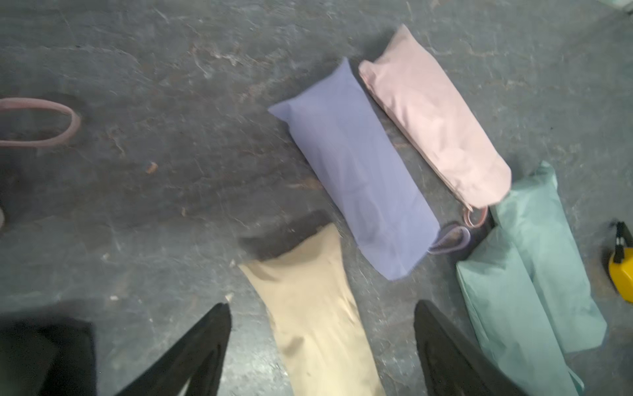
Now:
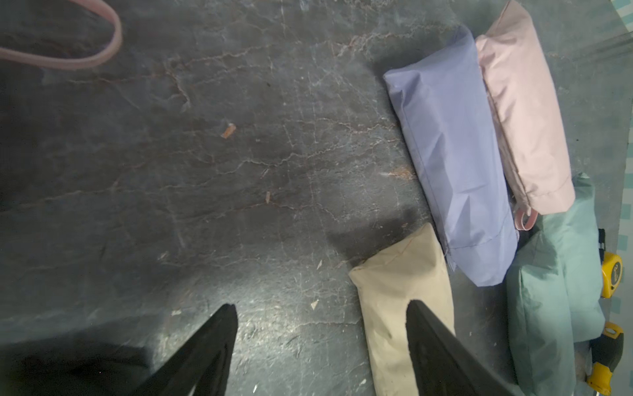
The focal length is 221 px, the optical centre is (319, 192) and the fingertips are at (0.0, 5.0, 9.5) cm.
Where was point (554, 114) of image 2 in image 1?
[457, 111]
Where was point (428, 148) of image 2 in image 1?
[315, 160]
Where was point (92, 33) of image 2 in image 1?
[64, 122]
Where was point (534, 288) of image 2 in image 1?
[477, 284]
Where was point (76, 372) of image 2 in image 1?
[44, 332]
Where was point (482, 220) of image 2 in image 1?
[372, 215]
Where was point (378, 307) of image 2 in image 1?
[261, 294]
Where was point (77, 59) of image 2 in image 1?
[51, 138]
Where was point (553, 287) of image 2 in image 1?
[500, 283]
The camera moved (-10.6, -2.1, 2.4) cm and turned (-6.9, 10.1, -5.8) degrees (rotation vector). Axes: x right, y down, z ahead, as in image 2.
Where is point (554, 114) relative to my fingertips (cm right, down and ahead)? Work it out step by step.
In image 1: (457, 111)
Lens distortion: small
Corrected for the turn = (457, 111) rotated by (6.9, -10.1, 5.8) degrees = (421, 101)
Disparity in x = 421 - 554 = -133 px
Pixels from centre = 421 - 319 = 102 px
Depth = (focal length * move right - pixels from centre * move ahead) / disparity = (221 * (-10.6) - 102 * 2.4) / (-133) = (-2342.6 - 244.8) / (-133) = -2587.4 / (-133) = 19.5 cm
Right of the camera: about 20.7 cm
Down from the camera: about -6.4 cm
From the fingertips = (right, down, depth) - fingertips = (20.7, -6.4, 19.5) - (0.0, 5.0, 9.5) = (20.7, -11.4, 10.0) cm
Would closing now pinch that exact spot? no
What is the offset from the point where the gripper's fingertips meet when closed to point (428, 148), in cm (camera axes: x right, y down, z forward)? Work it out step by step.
In image 1: (315, 160)
Lens distortion: small
Corrected for the turn = (315, 160) rotated by (6.9, -10.1, 5.8) degrees = (280, 129)
Disparity in x = 280 - 428 = -148 px
Pixels from centre = 280 - 319 = -39 px
Depth = (focal length * move right - pixels from centre * move ahead) / disparity = (221 * (-10.6) - (-39) * 2.4) / (-148) = (-2342.6 - (-93.6)) / (-148) = -2249 / (-148) = 15.2 cm
Right of the camera: about 7.5 cm
Down from the camera: about -2.8 cm
From the fingertips = (right, down, depth) - fingertips = (7.5, -2.8, 15.2) - (0.0, 5.0, 9.5) = (7.5, -7.8, 5.7) cm
Would closing now pinch that exact spot? no
